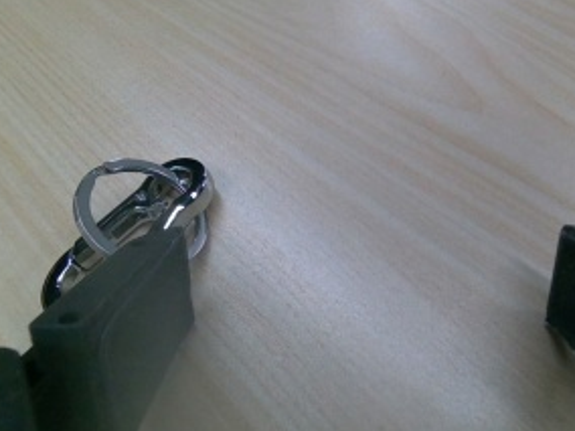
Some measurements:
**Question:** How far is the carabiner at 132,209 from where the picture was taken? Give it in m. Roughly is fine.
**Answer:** 0.12 m.

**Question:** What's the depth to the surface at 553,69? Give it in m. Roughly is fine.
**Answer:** 0.13 m.

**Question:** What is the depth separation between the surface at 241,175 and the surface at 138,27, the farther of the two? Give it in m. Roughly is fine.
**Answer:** 0.03 m.

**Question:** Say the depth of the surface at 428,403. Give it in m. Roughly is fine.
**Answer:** 0.09 m.

